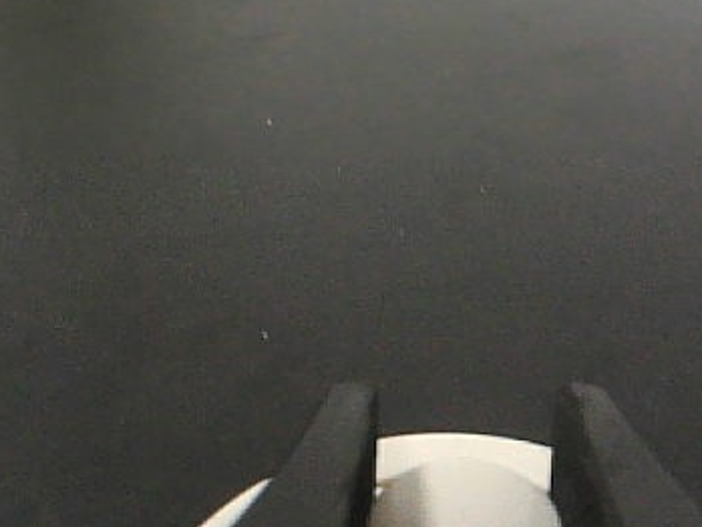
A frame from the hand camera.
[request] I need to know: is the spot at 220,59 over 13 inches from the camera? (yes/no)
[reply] yes
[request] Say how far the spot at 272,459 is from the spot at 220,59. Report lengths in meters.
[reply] 0.305 meters
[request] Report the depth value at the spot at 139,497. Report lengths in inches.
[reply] 10.4 inches
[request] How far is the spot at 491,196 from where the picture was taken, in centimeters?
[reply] 40.0 centimeters
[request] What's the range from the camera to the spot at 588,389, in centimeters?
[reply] 11.9 centimeters
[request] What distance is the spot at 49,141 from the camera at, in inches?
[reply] 17.5 inches
